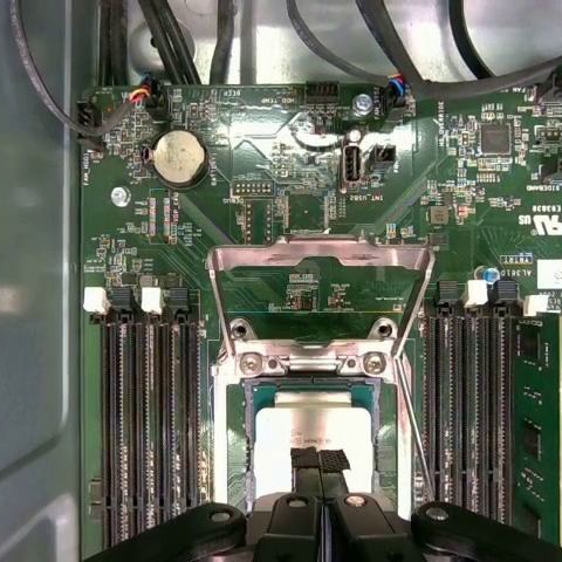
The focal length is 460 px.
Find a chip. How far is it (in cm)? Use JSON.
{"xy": [494, 135], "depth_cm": 17.9}
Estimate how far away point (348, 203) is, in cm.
18.0
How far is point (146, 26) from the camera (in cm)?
19.5
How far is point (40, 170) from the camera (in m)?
0.16
